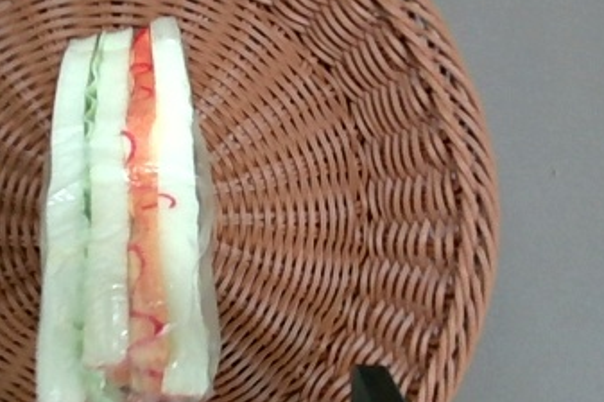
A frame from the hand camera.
you're the gripper. is the sandwich @ (124, 243) less than 1 inch from your fingertips? Return a boolean.

false

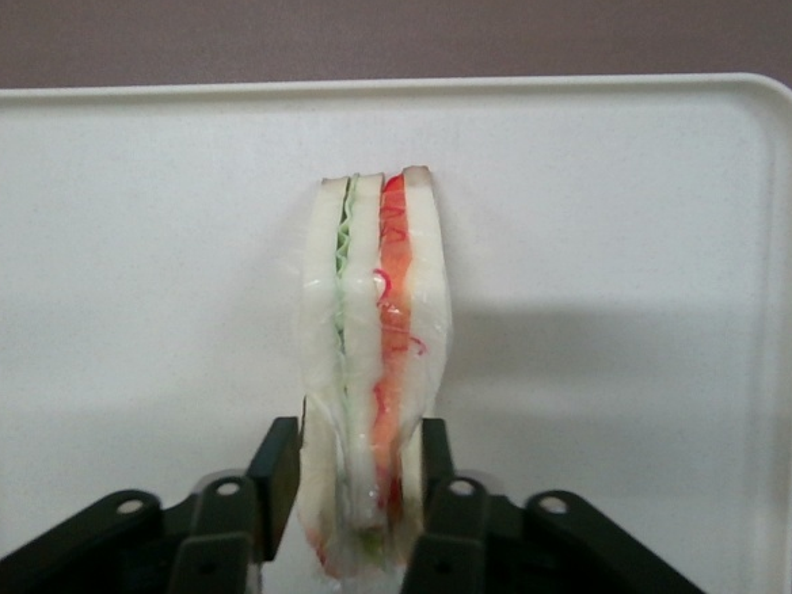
you're the gripper. is the sandwich @ (374, 350) less than 0.5 inches from your fingertips? Return a boolean.

false

